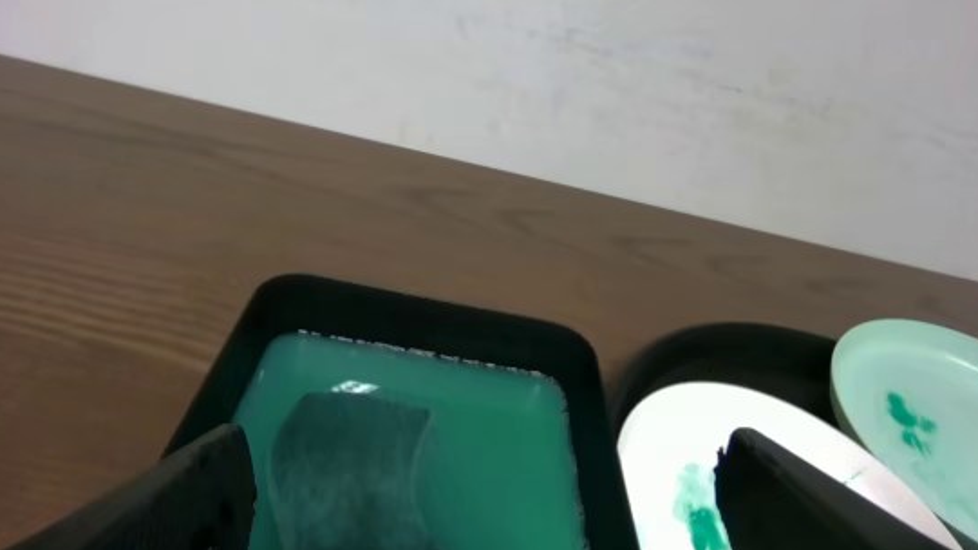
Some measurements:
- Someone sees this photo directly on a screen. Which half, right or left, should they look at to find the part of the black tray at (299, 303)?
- left
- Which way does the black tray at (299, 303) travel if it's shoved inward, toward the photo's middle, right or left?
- right
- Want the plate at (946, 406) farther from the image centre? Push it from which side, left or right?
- left
